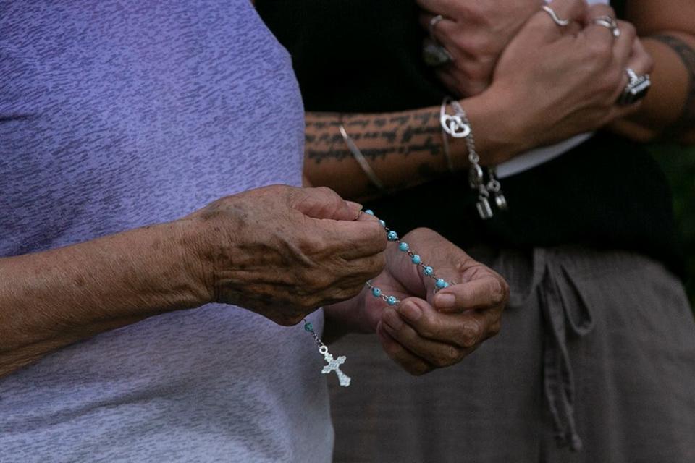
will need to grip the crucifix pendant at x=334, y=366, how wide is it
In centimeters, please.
1.2 centimetres.

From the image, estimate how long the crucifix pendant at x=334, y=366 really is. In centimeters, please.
2.3 centimetres.

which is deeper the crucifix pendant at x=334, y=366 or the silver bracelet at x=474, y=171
The silver bracelet.

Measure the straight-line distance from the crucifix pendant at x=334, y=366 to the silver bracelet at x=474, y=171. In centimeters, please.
21.4 centimetres.

